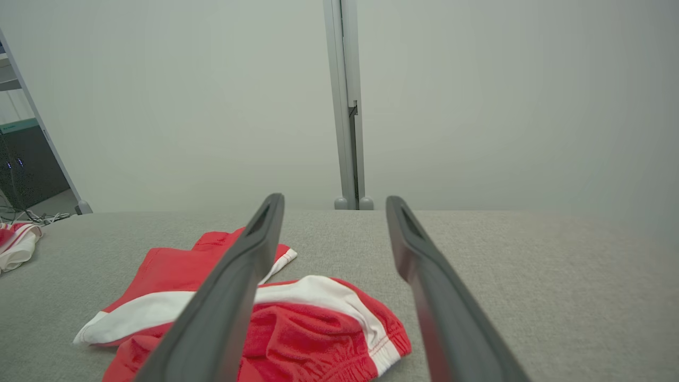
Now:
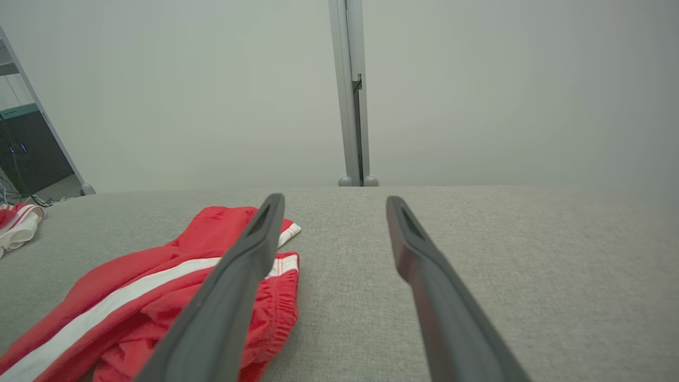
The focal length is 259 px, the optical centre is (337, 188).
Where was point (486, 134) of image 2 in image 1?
[477, 158]
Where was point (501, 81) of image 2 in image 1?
[490, 109]
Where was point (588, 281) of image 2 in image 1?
[571, 310]
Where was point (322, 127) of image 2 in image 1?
[319, 149]
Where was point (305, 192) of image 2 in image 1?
[302, 215]
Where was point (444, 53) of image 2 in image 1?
[436, 82]
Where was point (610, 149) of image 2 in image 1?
[597, 173]
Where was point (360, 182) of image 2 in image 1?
[356, 204]
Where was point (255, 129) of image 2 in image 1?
[254, 150]
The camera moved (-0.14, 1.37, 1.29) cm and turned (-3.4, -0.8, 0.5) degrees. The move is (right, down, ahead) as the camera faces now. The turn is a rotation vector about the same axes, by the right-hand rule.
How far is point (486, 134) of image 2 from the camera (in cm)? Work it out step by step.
Match in image 1: (477, 158)
Lens distortion: small
With the camera's turn undone = (477, 158) rotated by (3.4, 0.8, -0.5) degrees = (483, 141)
Shift in y = 141 − 134 = 7 px, too small to triangulate
Depth by eye ≈ 57.6 cm
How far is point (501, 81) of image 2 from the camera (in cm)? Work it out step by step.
Match in image 1: (490, 109)
Lens distortion: small
With the camera's turn undone = (490, 109) rotated by (3.4, 0.8, -0.5) degrees = (497, 90)
Shift in y = 90 − 81 = 9 px, too small to triangulate
Depth by eye ≈ 52.2 cm
